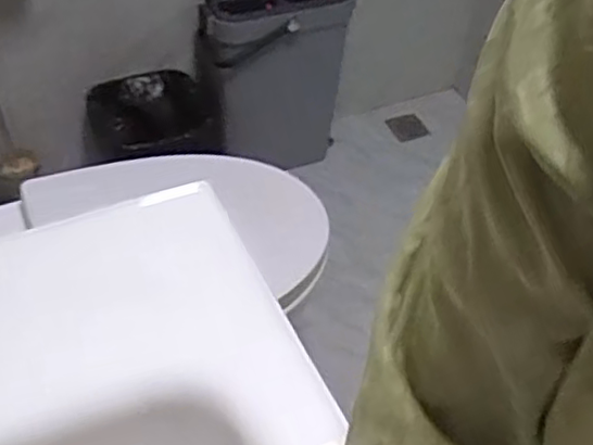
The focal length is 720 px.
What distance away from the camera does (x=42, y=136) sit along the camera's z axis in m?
1.746

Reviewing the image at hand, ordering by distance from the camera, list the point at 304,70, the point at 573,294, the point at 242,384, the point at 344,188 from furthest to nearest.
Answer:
the point at 344,188, the point at 304,70, the point at 242,384, the point at 573,294

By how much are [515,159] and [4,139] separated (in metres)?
1.646

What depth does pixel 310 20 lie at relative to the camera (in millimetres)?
1570

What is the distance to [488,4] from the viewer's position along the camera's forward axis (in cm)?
201.3

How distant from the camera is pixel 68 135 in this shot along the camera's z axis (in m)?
1.785

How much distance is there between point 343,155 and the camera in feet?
6.506

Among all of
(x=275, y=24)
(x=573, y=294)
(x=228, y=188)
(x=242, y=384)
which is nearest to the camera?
(x=573, y=294)

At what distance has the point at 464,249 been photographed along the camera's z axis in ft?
0.942

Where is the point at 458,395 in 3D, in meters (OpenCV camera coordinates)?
(0.068, 0.073, 0.297)

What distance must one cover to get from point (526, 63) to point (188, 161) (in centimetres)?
100.4

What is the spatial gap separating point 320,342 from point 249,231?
46.6 centimetres

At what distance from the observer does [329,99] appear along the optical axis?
1863mm

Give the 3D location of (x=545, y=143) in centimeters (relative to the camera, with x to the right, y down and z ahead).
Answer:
(8.1, -2.6, 23.7)

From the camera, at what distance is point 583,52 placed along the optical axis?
0.230 m

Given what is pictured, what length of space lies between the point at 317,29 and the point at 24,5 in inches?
24.14

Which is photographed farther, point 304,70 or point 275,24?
point 304,70

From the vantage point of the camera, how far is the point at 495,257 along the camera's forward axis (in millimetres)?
272

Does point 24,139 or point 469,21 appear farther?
point 469,21

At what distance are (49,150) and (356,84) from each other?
2.648ft

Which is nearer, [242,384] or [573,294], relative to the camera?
[573,294]

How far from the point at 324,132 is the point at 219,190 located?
0.773 m

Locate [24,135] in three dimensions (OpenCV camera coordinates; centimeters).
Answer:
(-65.2, -20.9, 171.2)
